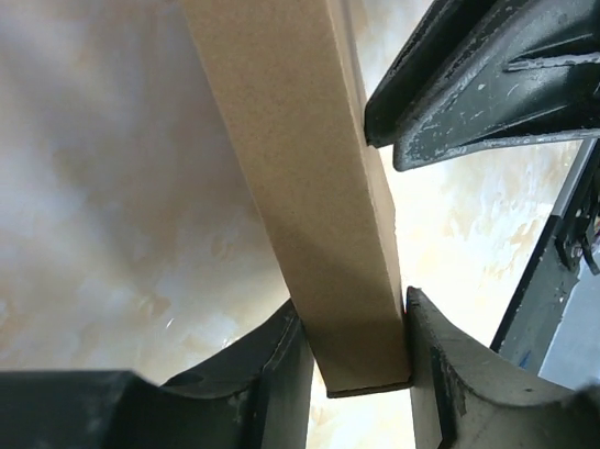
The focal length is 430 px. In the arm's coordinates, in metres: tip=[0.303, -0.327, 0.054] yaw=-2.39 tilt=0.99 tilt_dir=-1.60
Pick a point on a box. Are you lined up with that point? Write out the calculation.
Box: pixel (275, 43)
Where the gripper would land, going straight down: (290, 275)
Error right in the image ≈ -0.053 m
Error up in the image ≈ 0.071 m
Image right, in the arm's axes = (cos(yaw), sin(yaw)) = (cos(-2.39), sin(-2.39)) = (-0.731, -0.683)
Image up, in the arm's axes = (-sin(yaw), cos(yaw)) = (0.683, -0.731)
Move = error right * image right + error up * image up = -0.053 * (-0.731, -0.683) + 0.071 * (0.683, -0.731) = (0.087, -0.016) m
New position = tip + move = (0.303, -0.327) + (0.087, -0.016) = (0.390, -0.343) m
Length of the move = sqrt(0.087^2 + (-0.016)^2) = 0.088 m
Lined up (within 0.02 m)? 0.088 >= 0.02, so no
